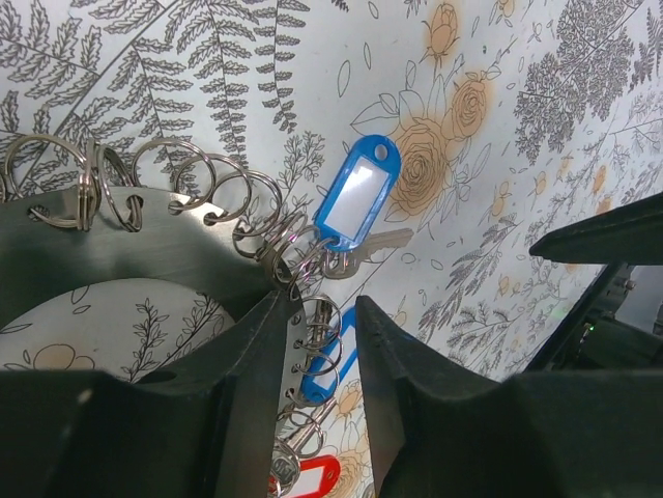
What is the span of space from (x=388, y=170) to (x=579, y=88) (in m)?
0.17

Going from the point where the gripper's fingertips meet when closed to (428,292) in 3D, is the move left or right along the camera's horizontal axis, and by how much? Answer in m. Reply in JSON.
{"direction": "right", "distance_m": 0.057}

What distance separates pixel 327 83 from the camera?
0.14 meters

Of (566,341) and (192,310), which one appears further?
(566,341)

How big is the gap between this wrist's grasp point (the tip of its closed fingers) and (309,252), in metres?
0.02

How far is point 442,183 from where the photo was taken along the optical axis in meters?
0.20

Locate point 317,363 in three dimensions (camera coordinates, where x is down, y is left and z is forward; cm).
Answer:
(4.9, 0.3, 17.8)

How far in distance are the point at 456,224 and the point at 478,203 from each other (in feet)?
0.06

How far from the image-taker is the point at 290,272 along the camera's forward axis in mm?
156

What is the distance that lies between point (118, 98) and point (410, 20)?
112mm

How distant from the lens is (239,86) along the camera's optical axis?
0.12 metres

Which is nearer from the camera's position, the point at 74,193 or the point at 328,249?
the point at 74,193

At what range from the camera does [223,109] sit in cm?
12.3

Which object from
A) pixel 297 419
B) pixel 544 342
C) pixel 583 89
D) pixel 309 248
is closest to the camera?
pixel 309 248

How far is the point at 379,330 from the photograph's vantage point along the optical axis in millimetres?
103

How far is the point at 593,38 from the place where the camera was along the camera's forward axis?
24.2 cm

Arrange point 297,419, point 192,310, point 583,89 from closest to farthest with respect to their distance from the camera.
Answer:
point 192,310 → point 297,419 → point 583,89

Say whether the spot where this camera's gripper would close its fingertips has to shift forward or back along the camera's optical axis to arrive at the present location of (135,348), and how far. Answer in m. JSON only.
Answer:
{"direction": "back", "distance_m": 0.021}

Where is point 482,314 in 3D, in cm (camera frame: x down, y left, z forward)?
(4.0, -10.3, 26.2)

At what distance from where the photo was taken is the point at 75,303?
11.4cm

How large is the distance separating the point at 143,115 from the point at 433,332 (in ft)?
0.61

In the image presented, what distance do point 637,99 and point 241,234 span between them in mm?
339

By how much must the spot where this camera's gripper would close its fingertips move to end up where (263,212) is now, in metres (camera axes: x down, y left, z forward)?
(-0.032, 0.019, -0.008)

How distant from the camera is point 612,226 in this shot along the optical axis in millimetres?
111

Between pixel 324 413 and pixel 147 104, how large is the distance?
15.4cm

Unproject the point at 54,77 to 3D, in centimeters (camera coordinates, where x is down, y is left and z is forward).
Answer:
(-4.2, 6.4, 9.6)

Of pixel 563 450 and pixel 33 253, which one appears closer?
pixel 563 450
